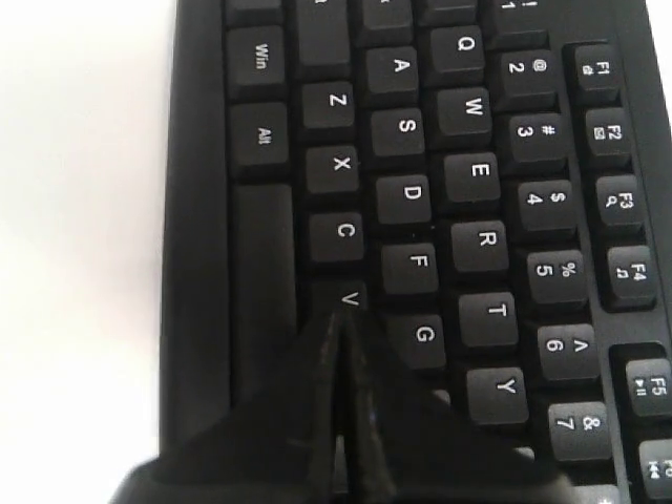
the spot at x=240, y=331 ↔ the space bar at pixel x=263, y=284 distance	1.3 centimeters
